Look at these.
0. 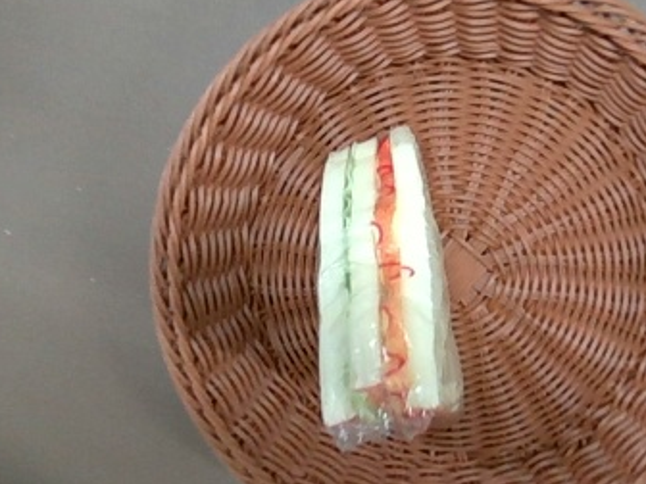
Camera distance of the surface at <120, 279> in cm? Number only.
43.2

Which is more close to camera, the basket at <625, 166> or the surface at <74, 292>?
basket at <625, 166>

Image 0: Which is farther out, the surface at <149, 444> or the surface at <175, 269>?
surface at <149, 444>

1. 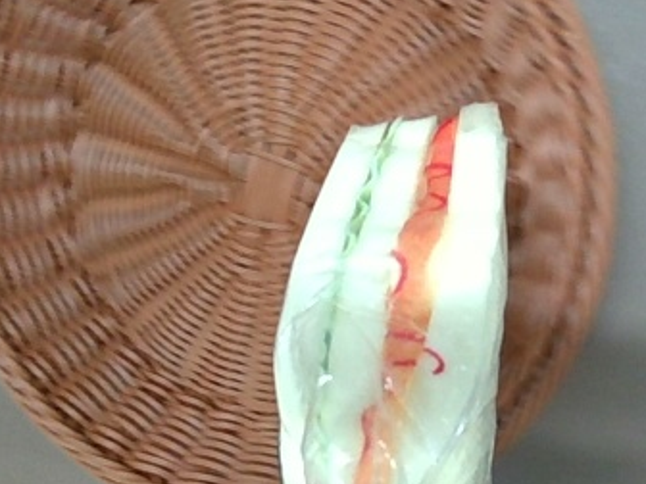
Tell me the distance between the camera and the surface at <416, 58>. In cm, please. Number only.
32.0

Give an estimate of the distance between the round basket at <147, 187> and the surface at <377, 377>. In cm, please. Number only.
24.5

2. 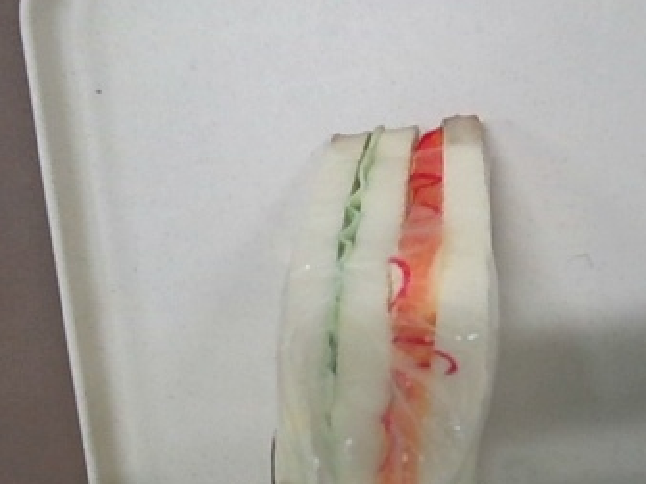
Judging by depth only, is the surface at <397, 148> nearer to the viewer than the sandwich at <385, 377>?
No

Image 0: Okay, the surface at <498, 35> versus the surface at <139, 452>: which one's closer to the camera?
surface at <498, 35>

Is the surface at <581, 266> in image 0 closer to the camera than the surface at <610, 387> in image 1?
No

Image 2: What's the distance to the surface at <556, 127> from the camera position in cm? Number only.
22.0

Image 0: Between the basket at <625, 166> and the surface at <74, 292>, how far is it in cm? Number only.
30.9

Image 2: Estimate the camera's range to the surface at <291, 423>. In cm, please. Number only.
16.7

